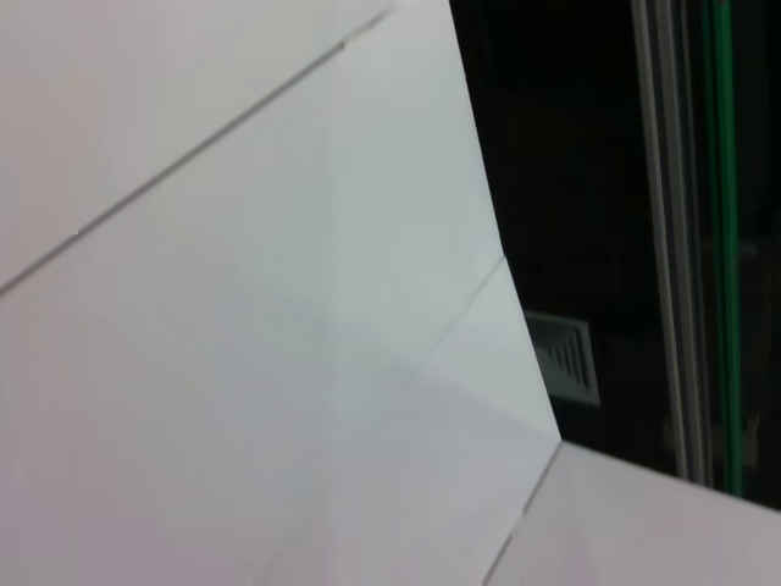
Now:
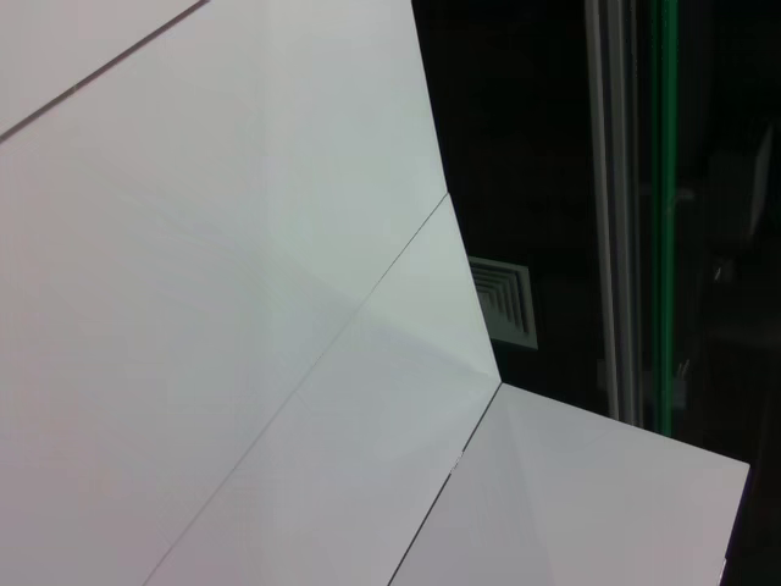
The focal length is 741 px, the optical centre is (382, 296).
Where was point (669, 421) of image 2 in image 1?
[740, 480]
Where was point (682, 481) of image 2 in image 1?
[752, 546]
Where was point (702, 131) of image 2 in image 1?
[763, 183]
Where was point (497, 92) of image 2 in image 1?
[551, 149]
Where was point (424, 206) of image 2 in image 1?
[480, 270]
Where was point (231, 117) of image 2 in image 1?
[299, 196]
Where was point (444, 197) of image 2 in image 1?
[501, 260]
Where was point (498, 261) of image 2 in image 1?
[557, 316]
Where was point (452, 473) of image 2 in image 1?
[513, 535]
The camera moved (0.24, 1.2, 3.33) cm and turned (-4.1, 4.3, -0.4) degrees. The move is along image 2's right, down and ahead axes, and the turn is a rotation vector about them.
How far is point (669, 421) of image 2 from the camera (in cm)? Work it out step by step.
Match in image 1: (740, 480)
Lens distortion: small
Without the rotation = (740, 480) rotated by (4.1, -4.3, 0.4) degrees = (668, 422)
Parallax in x = 668 − 669 = -1 px, too small to triangulate
Depth ≈ 386.1 cm
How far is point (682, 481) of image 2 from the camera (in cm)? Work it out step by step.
Match in image 1: (752, 546)
Lens distortion: small
Without the rotation = (752, 546) rotated by (4.1, -4.3, 0.4) degrees = (677, 483)
Parallax in x = 677 − 682 = -5 px, too small to triangulate
Depth ≈ 114.2 cm
